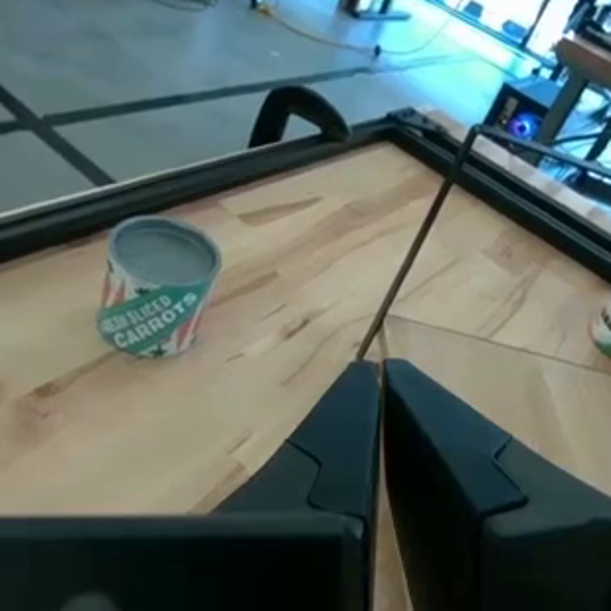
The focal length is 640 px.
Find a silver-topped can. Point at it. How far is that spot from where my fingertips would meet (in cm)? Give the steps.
Where the fingertips would meet: pixel (378, 389), depth ~ 11.0 cm
Silver-topped can: pixel (161, 254), depth ~ 37.7 cm
Forward = object depth - fingertip depth = 37.7 - 11.0 = 26.7 cm
Right of the fingertips ~ -10.3 cm
Down from the fingertips ~ -3.3 cm
Total distance = sqrt(forward**2 + right**2 + down**2) = sqrt(26.7**2 + (-10.3)**2 + (-3.3)**2) = 28.8 cm
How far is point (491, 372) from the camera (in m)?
0.406
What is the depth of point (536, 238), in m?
0.694
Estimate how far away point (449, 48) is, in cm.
468.9
